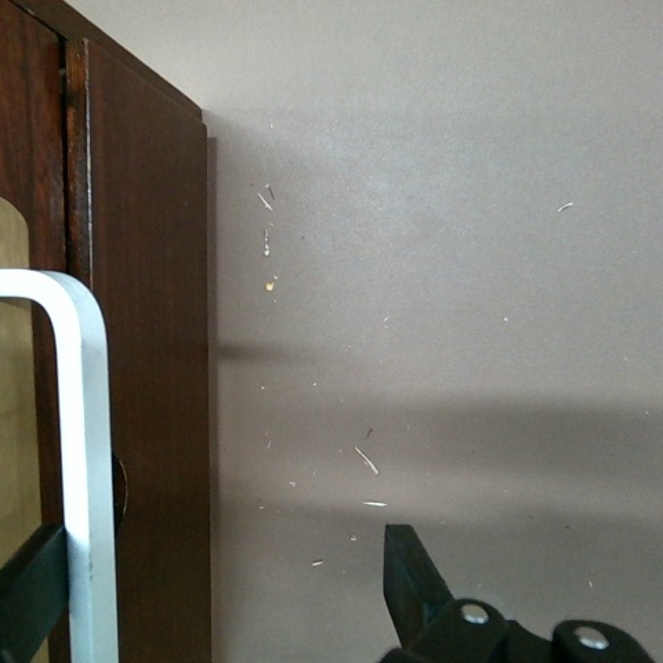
sideways move to the handle at pixel 66,300:
Left 1.5 inches.
the handle at pixel 66,300 depth estimate:
5.3 inches.
vertical aim offset for the handle at pixel 66,300, gripper frame:
Up 2.9 inches.
